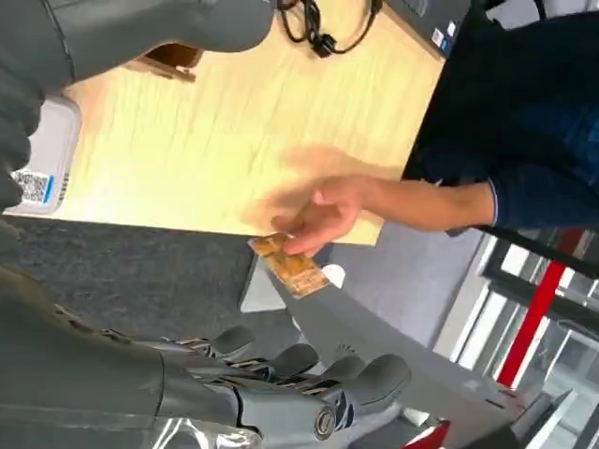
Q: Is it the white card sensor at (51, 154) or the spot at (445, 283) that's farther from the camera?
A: The spot at (445, 283) is the farther one.
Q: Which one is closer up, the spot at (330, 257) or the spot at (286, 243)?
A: Going with the spot at (286, 243).
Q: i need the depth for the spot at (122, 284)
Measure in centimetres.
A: 124.6 cm, roughly.
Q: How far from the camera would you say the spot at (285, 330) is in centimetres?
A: Somewhere near 194.2 cm.
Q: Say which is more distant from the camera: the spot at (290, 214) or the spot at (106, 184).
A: The spot at (290, 214), it's more distant.
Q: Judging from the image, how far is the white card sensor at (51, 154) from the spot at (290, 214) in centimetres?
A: My estimate is 28.6 cm.
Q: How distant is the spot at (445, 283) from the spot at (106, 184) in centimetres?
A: Just about 306.6 cm.
